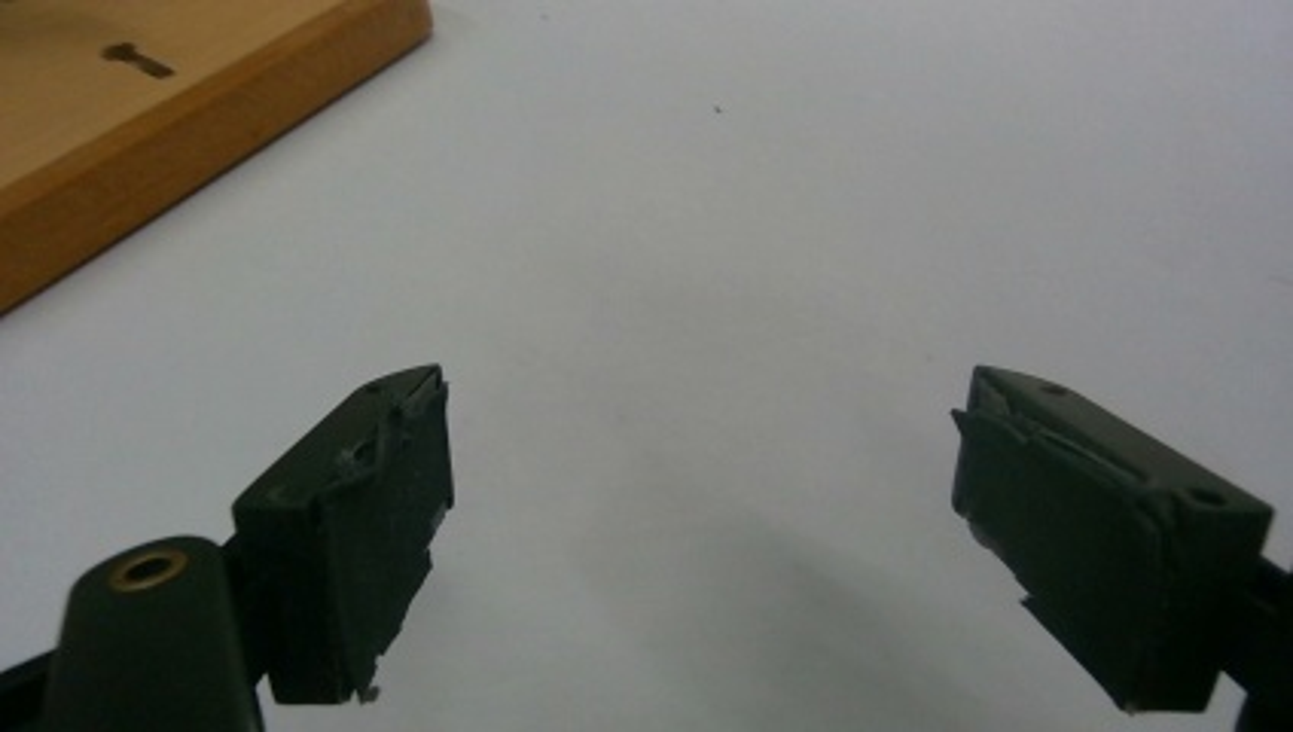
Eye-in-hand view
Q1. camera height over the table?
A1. 0.127 m

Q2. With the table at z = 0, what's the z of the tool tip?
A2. 0.031 m

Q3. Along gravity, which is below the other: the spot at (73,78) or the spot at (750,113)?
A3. the spot at (750,113)

